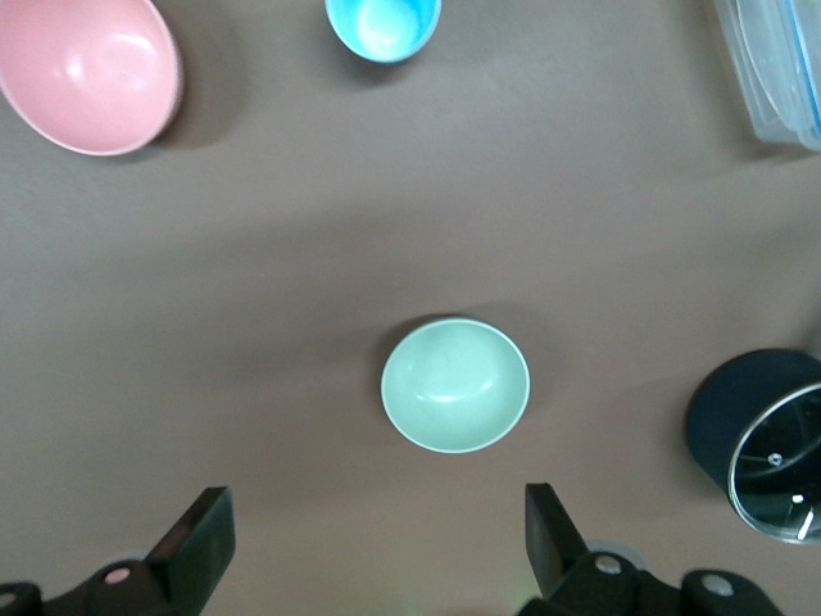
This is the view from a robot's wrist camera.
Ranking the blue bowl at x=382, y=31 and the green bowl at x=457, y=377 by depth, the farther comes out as the green bowl.
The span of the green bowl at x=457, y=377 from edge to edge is 13.7 centimeters.
